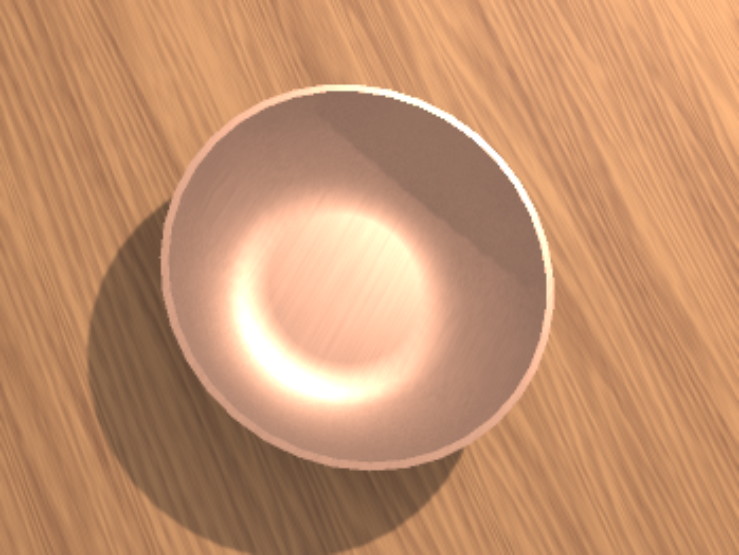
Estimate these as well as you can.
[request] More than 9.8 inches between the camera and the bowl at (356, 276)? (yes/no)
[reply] yes
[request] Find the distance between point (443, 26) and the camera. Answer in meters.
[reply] 0.410 meters
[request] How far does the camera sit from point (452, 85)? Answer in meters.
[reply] 0.401 meters
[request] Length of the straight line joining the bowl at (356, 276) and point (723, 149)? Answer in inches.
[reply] 7.7 inches
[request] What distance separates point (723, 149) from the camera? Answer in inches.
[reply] 17.0 inches
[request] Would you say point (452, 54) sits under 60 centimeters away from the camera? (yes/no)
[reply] yes
